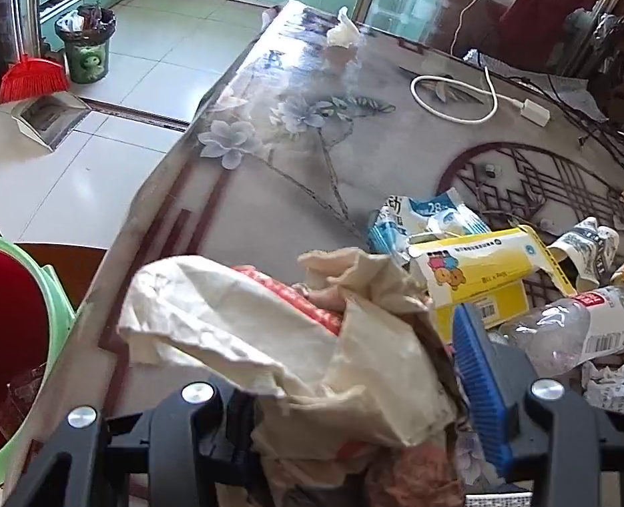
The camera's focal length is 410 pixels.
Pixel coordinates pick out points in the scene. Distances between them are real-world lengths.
[request] Please estimate how far point 541,217 lies from point 174,155.
[reply] approx 378 mm
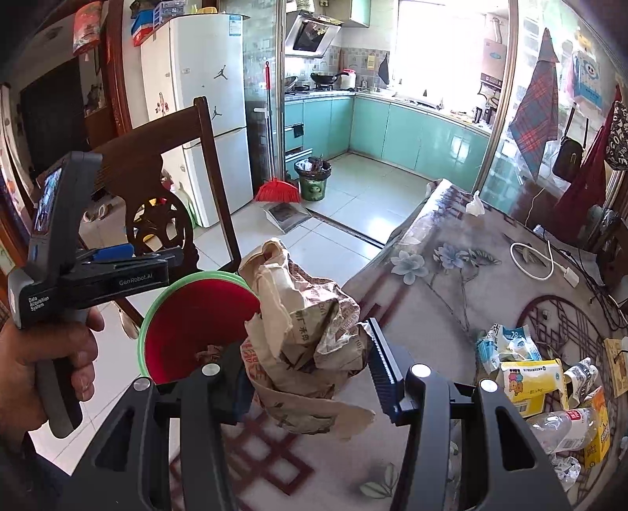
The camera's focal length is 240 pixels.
[request] Please estimate how far point 261,84 lies from point 329,270.
[reply] approx 1278 mm
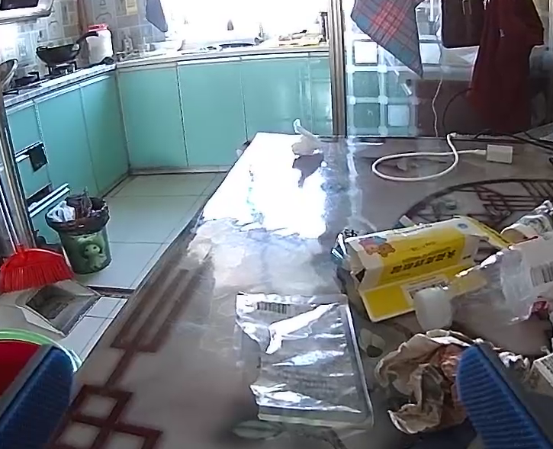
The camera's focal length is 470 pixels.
[request] Please estimate how far point 235,70 lies from point 25,222.
[reply] approx 1569 mm
